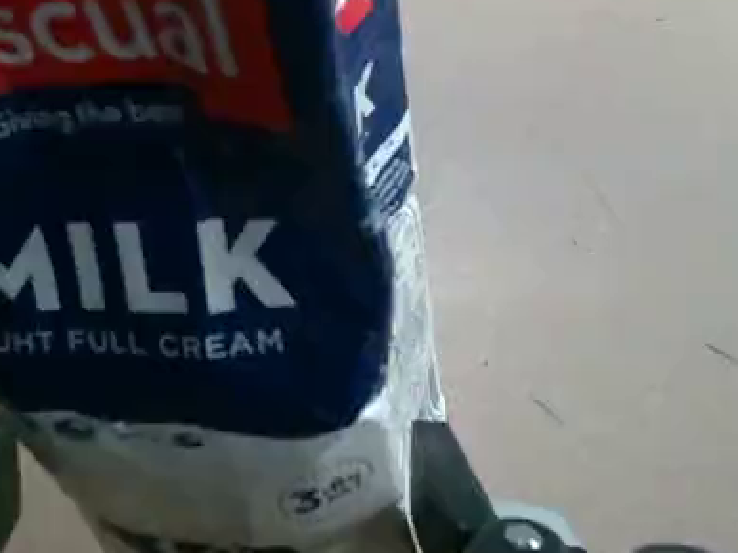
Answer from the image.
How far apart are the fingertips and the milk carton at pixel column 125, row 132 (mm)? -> 96 mm
